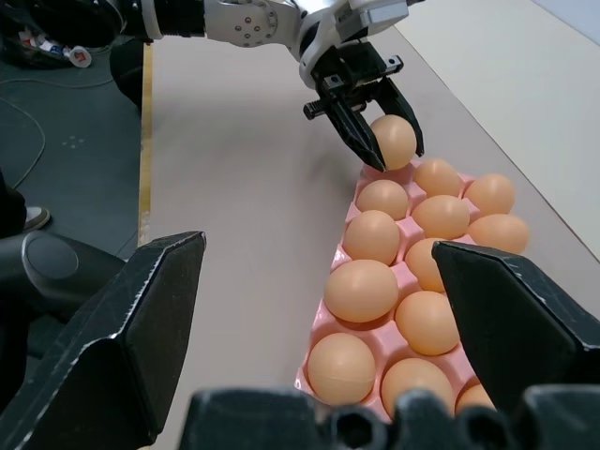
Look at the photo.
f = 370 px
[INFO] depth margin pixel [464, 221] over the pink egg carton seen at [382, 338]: 5.9 centimetres
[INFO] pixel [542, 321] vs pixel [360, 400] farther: Pixel [360, 400]
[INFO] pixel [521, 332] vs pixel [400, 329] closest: Pixel [521, 332]
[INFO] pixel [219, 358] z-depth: 23.8 centimetres
